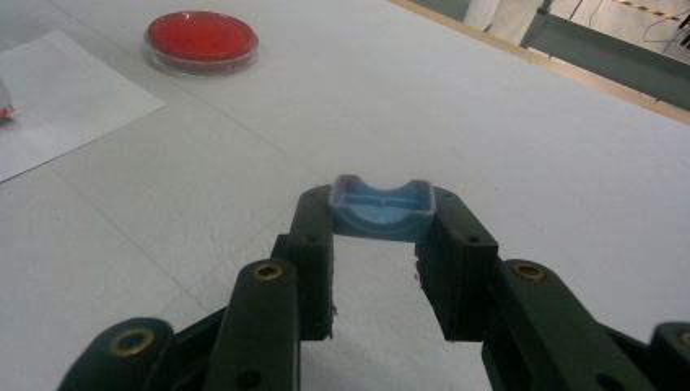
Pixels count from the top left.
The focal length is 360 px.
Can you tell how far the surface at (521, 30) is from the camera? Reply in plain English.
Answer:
232.8 cm.
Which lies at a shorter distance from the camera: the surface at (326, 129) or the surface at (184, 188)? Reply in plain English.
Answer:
It looks like the surface at (184, 188) is nearer.
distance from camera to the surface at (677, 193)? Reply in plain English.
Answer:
Close to 25.4 cm.
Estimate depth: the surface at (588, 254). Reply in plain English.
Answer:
19.5 cm.
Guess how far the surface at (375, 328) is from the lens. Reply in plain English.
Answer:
About 14.5 cm.
